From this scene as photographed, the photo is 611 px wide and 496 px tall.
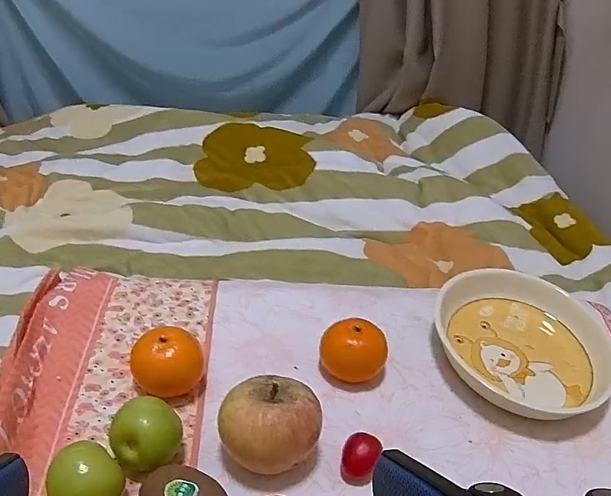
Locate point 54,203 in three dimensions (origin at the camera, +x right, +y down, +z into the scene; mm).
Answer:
(-500, -103, 1004)

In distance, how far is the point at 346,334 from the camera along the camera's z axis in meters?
0.444

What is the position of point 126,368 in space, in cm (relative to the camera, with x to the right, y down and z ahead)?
(-15.7, 10.5, 44.3)

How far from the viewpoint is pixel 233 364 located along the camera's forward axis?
461 mm

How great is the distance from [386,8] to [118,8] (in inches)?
30.69

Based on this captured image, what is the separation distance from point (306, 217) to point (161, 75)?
2.812 feet

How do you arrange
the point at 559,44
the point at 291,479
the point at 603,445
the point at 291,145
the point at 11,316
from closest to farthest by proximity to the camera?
the point at 291,479 < the point at 603,445 < the point at 11,316 < the point at 291,145 < the point at 559,44

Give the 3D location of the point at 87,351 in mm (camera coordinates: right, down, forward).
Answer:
(-198, 92, 454)

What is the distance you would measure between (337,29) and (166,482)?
154.2cm

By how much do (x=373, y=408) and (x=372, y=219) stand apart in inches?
24.63

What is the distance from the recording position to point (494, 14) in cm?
140.9

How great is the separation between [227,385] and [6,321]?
1.706 ft

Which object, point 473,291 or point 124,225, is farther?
point 124,225

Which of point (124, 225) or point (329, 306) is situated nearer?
point (329, 306)

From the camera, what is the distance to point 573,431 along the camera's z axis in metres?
0.426

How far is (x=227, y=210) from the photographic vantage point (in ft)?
3.321

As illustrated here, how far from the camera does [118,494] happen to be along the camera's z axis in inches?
12.28

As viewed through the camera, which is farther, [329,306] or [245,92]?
[245,92]

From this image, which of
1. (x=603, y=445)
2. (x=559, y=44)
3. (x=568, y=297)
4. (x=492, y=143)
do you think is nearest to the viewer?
(x=603, y=445)

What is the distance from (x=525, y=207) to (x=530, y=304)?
0.676 meters

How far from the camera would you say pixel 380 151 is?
134.7 centimetres

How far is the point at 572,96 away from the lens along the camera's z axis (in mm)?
1444

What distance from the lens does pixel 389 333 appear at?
0.511m
